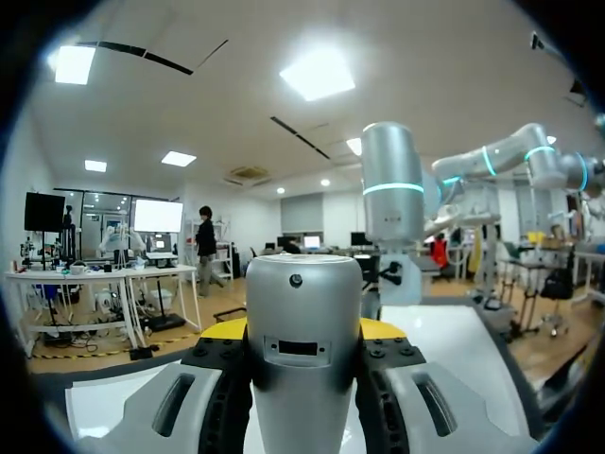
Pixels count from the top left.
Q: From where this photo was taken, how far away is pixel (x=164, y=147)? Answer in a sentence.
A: Pixel (x=164, y=147) is at a depth of 101.4 in.
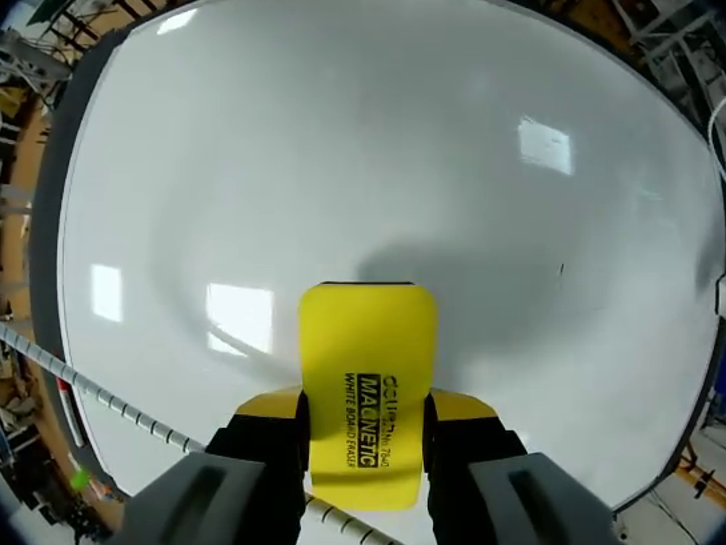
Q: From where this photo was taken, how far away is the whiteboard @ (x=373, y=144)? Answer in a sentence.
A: The whiteboard @ (x=373, y=144) is at a depth of 5.9 in.
